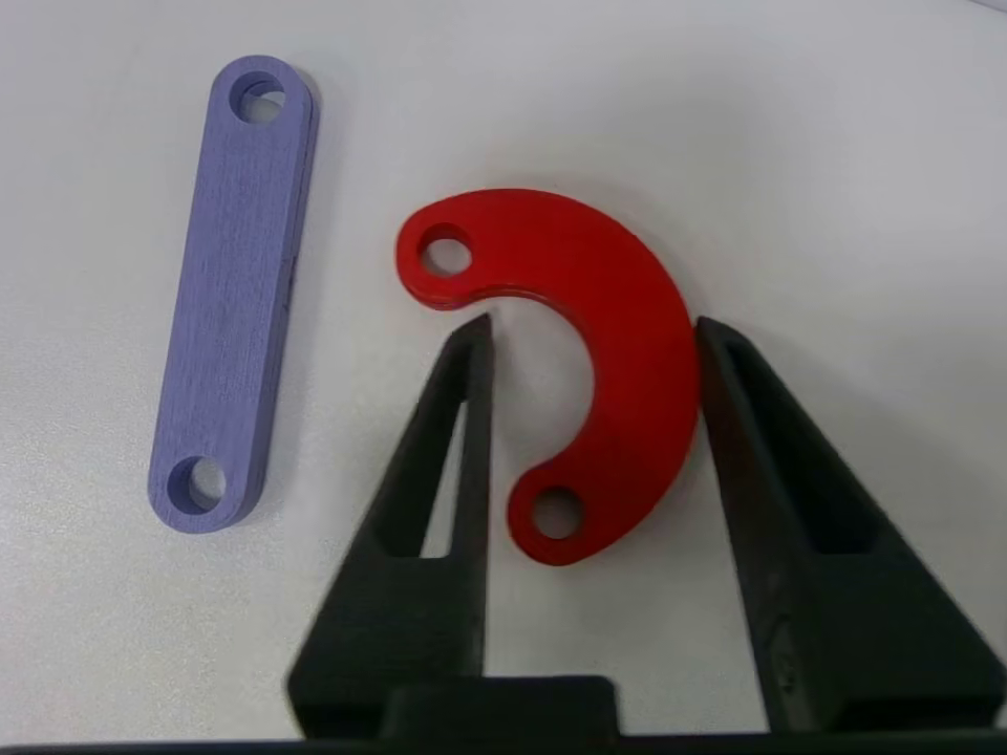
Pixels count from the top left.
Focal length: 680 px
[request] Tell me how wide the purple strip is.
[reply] Maybe 0.8 inches.
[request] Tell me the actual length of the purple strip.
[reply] That's around 3.5 inches.
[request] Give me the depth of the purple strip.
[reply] Its depth is about 4.8 inches.
